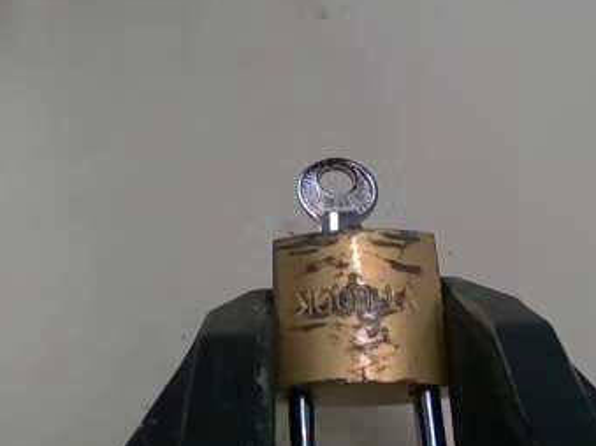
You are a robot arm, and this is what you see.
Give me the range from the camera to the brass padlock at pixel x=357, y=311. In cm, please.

9.1 centimeters

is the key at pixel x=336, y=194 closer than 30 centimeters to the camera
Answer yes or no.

Yes

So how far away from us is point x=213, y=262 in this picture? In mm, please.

127 millimeters

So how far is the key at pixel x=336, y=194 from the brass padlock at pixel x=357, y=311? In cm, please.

2.6 centimeters

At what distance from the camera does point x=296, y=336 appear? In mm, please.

92 millimeters

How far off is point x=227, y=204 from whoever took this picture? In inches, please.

5.3 inches

